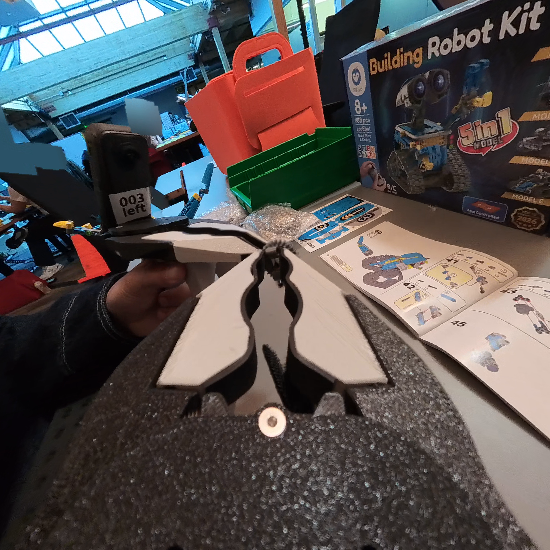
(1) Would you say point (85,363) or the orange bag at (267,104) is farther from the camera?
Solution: The orange bag at (267,104)
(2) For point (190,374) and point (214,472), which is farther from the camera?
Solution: Point (190,374)
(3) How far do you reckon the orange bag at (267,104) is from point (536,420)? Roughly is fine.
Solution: 702 mm
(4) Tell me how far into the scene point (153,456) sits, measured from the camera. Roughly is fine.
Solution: 46 mm
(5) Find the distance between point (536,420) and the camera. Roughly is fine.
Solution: 151 mm
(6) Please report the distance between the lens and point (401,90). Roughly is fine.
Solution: 316 mm
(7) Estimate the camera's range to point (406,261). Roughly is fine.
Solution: 294 mm
